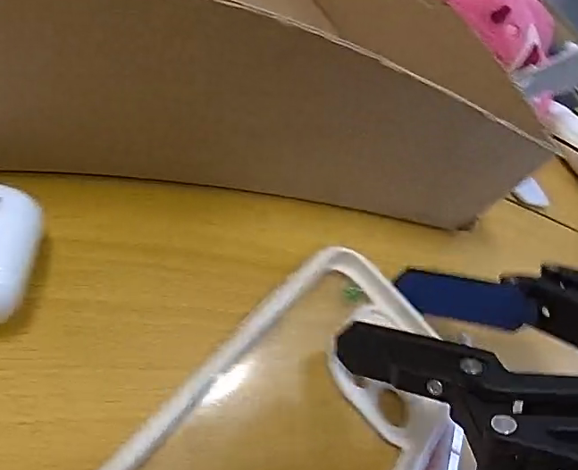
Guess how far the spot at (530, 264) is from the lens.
The spot at (530, 264) sits about 350 mm away.

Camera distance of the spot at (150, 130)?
Estimated at 164 mm.

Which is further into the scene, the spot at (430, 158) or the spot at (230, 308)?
The spot at (430, 158) sits farther back.

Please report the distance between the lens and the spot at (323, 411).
It's 171 mm away.

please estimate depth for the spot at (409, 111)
The depth is 188 mm.

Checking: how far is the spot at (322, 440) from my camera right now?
The spot at (322, 440) sits about 164 mm away.

